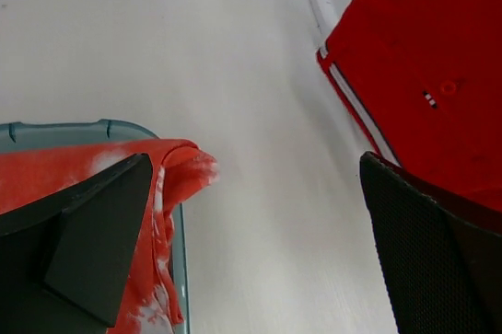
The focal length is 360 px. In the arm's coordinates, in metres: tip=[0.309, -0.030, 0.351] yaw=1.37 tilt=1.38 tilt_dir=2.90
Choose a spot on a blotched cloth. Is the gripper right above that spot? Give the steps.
Blotched cloth: at (33, 175)
Where the gripper would land: (200, 261)
Error right in the image ≈ -0.165 m
Error up in the image ≈ 0.054 m
Image right, in the arm's axes = (cos(yaw), sin(yaw)) = (cos(1.37), sin(1.37)) = (0.199, 0.980)
Image up, in the arm's axes = (-sin(yaw), cos(yaw)) = (-0.980, 0.199)
Move = error right × image right + error up × image up = -0.165 × (0.199, 0.980) + 0.054 × (-0.980, 0.199) = (-0.086, -0.151) m
New position = tip + move = (0.309, -0.030) + (-0.086, -0.151) = (0.223, -0.181) m
Distance to move = √((-0.086)² + (-0.151)²) = 0.174 m
Lined up (within 0.02 m)? 0.174 ≥ 0.02, so no
